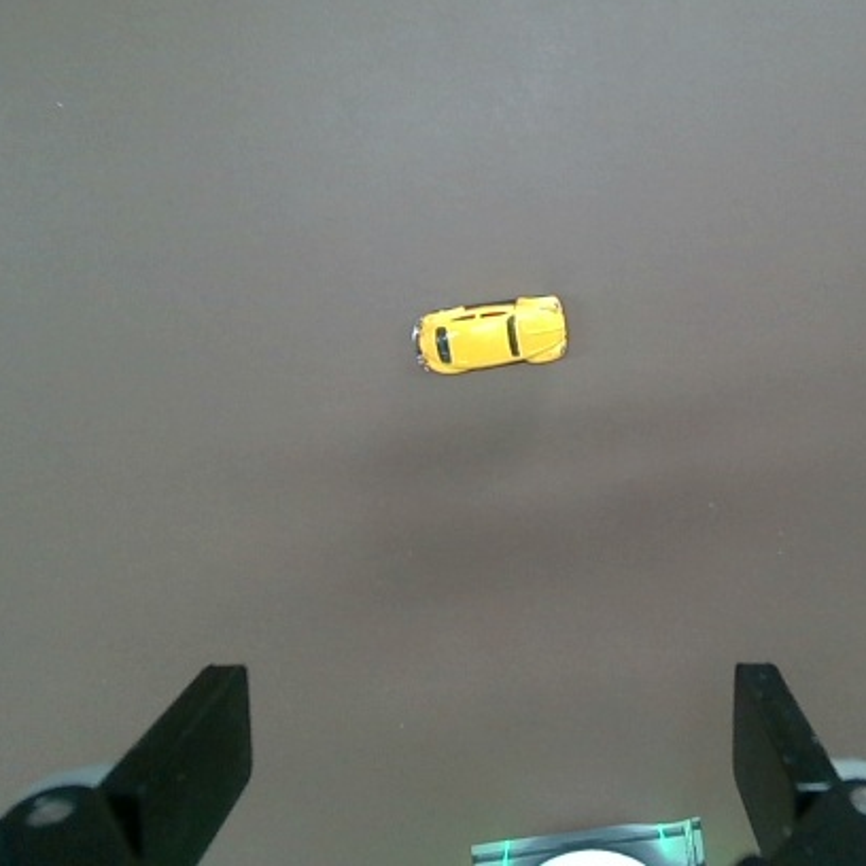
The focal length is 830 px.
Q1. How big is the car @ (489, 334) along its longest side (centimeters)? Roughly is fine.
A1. It's about 11 centimeters long.

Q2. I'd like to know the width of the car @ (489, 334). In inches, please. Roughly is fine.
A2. Looks like 2 inches.

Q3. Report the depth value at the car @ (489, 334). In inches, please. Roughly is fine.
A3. Roughly 23 inches from the viewpoint.

